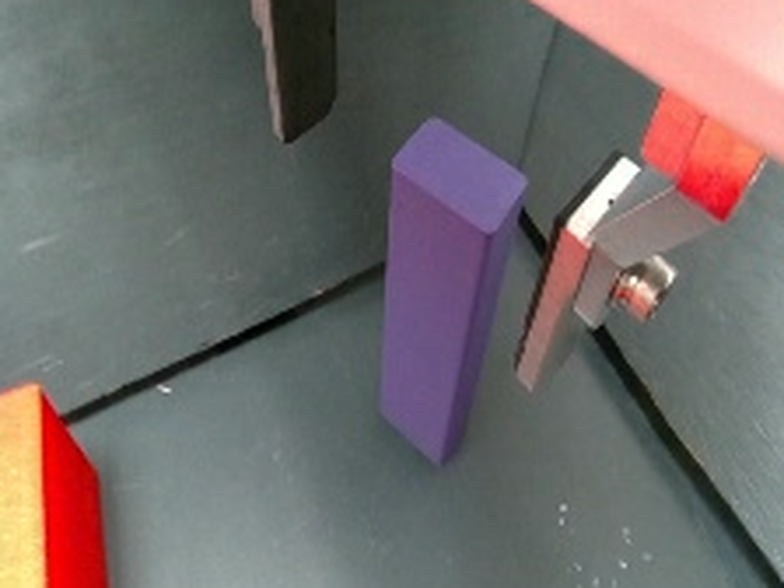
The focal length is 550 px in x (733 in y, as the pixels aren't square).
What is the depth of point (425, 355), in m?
0.18
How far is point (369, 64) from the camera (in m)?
0.24
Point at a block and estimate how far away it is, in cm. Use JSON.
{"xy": [456, 204], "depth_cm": 14.1}
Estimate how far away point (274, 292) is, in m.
0.24
